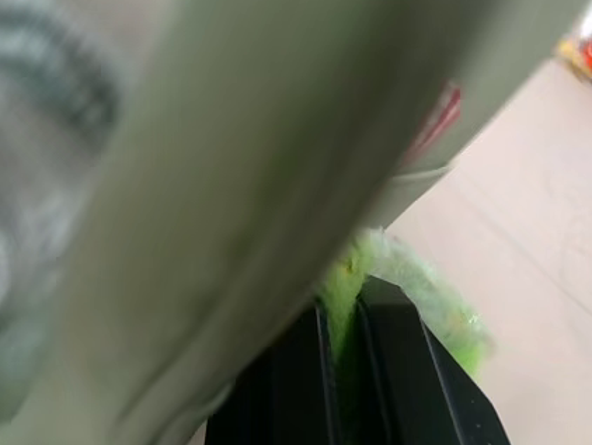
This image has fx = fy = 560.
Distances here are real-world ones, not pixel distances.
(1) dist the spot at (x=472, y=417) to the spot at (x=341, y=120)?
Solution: 4.7cm
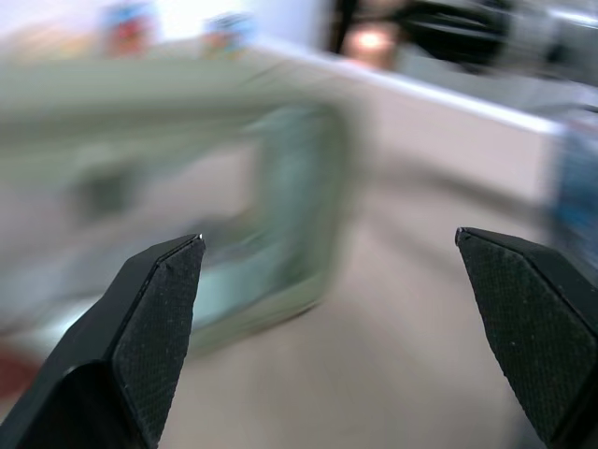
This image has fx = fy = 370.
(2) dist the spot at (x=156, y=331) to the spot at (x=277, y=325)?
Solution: 17.4cm
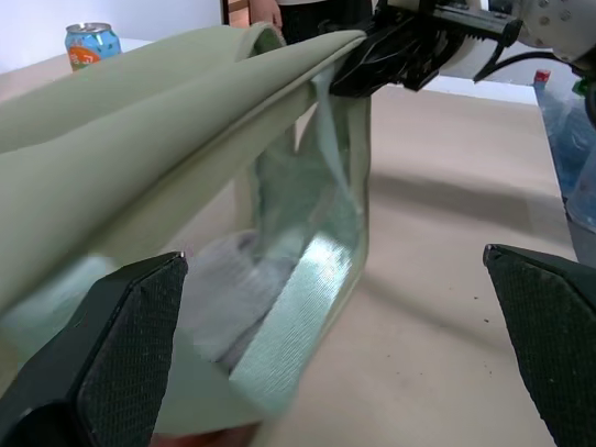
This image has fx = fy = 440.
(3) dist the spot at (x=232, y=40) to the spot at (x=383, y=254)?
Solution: 18.2cm
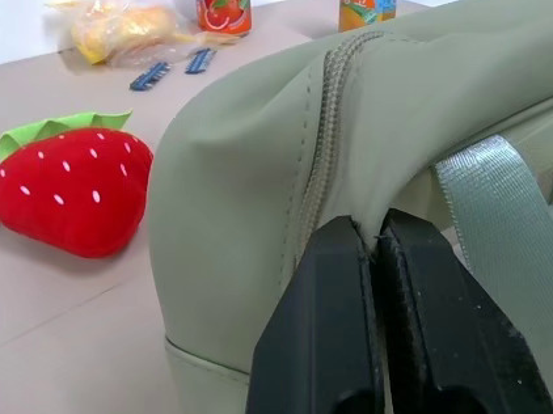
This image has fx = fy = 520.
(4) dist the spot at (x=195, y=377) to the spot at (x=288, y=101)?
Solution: 8.2cm
